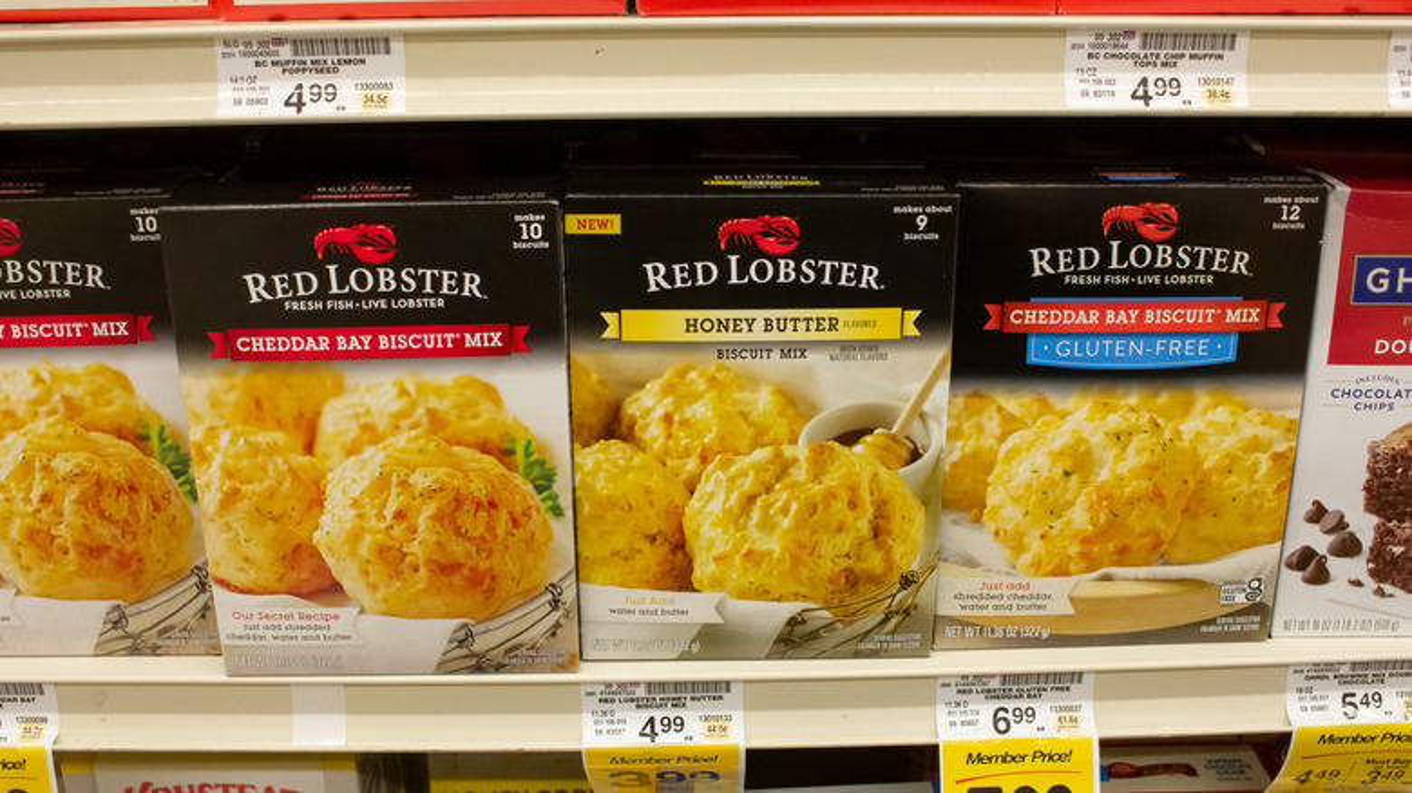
In this picture, how far from the camera is the price tag strip at pixel (x=310, y=76) (centimetres)? Digits only.
Answer: 65.4
distance from camera to the partial biscuit mix box at pixel (x=381, y=424) (centimetres)? Digits only.
Answer: 69.8
Estimate the distance between the camera and the spot at (x=47, y=250). Use centimetres. Digits only.
Answer: 69.3
Please report the distance between the lens and the spot at (x=1365, y=413). Use centimetres. Digits only.
Answer: 72.3
Say the depth of the spot at (x=991, y=386). Use centimetres. Digits only.
Answer: 71.5
What depth would a depth sensor at the camera report for the spot at (x=272, y=455) (centimetres)? Digits only.
Answer: 70.0
